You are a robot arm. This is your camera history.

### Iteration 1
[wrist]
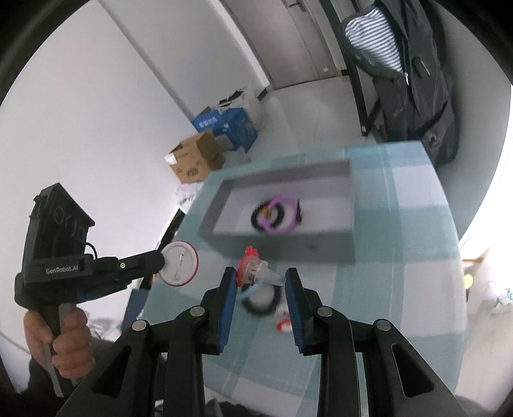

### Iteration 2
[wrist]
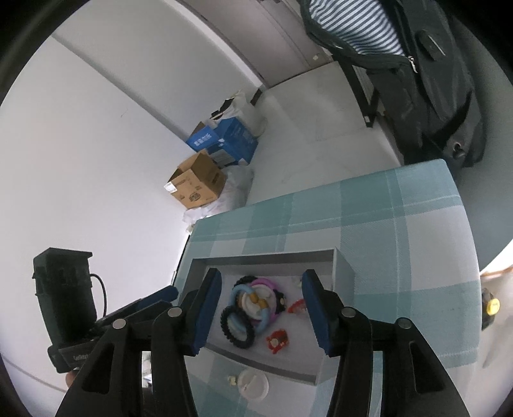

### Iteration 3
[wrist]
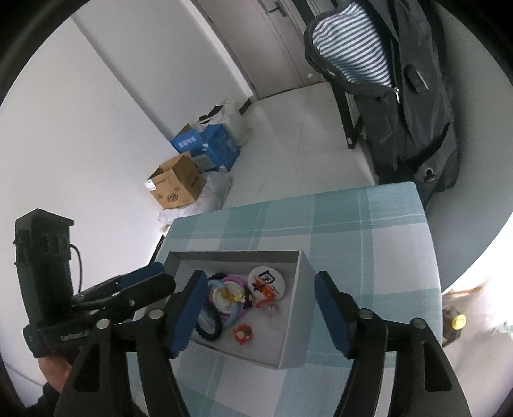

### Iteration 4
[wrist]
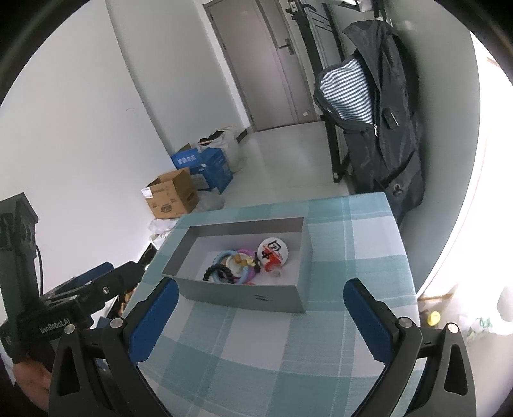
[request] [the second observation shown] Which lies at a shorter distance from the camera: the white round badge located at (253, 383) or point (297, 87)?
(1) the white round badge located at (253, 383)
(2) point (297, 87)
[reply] 1
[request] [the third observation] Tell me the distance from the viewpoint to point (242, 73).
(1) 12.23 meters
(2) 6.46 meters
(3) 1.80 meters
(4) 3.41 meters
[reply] 3
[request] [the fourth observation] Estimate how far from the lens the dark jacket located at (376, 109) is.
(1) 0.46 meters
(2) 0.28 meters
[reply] 2
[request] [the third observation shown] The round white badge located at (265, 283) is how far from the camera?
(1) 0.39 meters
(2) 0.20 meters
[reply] 2
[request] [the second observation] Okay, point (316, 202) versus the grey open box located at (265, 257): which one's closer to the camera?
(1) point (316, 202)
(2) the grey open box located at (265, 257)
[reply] 2
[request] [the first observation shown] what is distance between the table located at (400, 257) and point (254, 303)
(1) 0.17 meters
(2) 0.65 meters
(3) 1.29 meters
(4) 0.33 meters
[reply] 1
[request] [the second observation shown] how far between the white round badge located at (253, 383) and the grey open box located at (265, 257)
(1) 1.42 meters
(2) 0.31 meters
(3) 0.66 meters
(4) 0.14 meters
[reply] 4
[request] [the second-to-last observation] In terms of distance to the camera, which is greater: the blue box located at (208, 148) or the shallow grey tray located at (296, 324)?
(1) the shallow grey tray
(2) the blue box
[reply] 2
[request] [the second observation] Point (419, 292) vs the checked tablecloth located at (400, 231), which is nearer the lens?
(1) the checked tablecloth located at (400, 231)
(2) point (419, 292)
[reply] 2
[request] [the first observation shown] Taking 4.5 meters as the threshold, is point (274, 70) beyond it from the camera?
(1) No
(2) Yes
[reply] 1
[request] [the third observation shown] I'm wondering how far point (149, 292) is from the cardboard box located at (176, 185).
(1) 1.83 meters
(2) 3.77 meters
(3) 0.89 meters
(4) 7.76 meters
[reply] 3
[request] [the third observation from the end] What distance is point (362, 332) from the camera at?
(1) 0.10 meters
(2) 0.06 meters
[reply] 2
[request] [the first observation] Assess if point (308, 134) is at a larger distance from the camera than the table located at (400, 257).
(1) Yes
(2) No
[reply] 1
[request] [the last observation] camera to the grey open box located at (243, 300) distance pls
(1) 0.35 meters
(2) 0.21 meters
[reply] 2
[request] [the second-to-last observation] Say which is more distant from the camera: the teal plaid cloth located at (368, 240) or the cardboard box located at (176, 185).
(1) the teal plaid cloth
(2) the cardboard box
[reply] 2
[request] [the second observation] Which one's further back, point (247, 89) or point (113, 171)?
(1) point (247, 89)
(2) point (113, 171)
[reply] 1
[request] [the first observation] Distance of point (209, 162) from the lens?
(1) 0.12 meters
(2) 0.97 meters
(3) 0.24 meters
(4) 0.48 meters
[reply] 2
